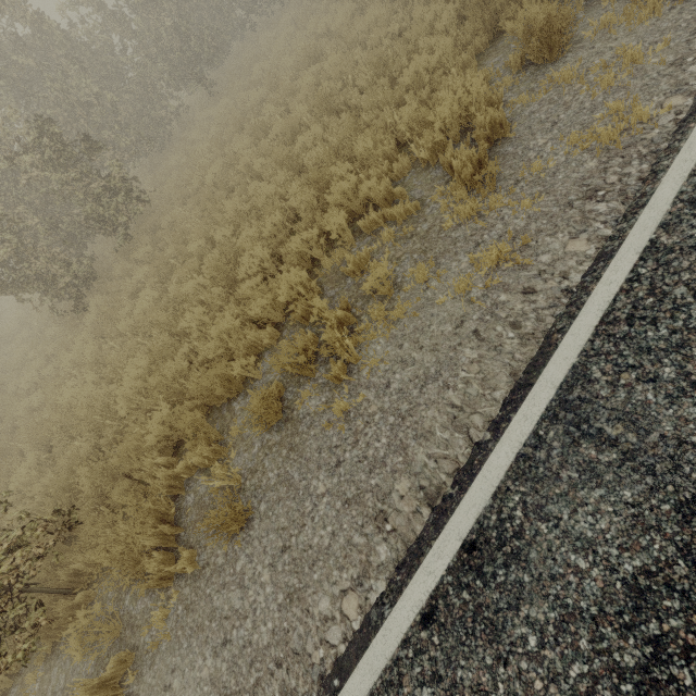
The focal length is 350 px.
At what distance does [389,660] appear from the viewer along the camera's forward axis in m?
2.52

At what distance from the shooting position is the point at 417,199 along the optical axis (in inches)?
204

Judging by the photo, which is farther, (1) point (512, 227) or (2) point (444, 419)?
(1) point (512, 227)

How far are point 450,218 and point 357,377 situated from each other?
95.9 inches

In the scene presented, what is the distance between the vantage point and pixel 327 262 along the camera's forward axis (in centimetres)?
554

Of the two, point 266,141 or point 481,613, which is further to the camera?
point 266,141

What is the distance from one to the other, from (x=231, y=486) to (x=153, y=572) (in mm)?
1170

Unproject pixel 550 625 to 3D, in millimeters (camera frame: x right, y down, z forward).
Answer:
(1253, 1717, 2150)

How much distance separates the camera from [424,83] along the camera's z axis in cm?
650

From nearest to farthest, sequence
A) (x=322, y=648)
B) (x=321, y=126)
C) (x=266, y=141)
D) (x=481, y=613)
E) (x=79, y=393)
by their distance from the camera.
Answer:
(x=481, y=613)
(x=322, y=648)
(x=79, y=393)
(x=321, y=126)
(x=266, y=141)

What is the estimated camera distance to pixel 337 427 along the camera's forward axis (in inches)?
147

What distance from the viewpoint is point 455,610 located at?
8.05 feet

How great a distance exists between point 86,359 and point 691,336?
410 inches

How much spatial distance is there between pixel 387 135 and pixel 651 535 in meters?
6.75

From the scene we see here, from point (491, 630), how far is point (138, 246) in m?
11.8

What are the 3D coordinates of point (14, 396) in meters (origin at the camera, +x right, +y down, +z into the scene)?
(-8.91, 1.29, 9.30)

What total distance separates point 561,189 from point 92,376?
29.3ft

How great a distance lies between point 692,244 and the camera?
280 centimetres

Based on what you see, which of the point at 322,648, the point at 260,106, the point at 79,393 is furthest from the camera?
the point at 260,106

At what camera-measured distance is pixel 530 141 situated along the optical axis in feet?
14.9

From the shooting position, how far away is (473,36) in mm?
6535

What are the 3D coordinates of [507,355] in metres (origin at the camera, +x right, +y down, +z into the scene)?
(1.50, 0.07, 3.28)

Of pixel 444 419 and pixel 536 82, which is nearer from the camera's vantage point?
pixel 444 419
